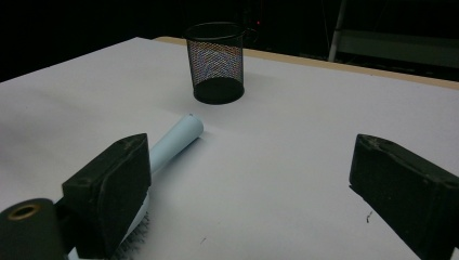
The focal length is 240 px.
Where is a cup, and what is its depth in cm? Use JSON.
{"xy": [222, 64], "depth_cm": 32.1}
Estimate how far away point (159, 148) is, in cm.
24.0
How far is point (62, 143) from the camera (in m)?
0.297
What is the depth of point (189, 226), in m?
0.200
